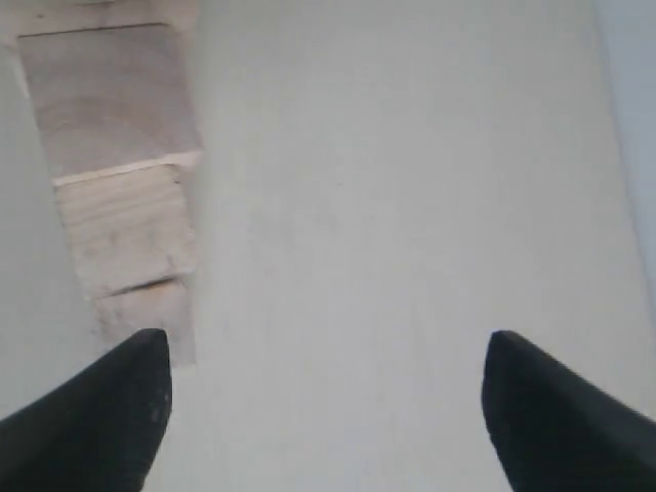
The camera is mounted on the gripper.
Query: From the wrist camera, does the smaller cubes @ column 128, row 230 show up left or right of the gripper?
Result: Left.
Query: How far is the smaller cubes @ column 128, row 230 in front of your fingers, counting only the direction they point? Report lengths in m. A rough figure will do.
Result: About 0.11 m.
